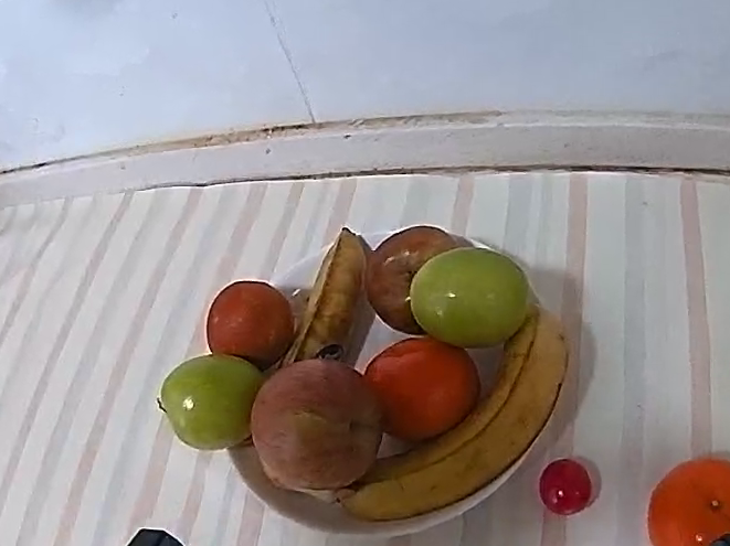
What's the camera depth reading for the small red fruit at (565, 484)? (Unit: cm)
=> 36.1 centimeters
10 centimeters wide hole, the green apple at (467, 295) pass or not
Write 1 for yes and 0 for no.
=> 1
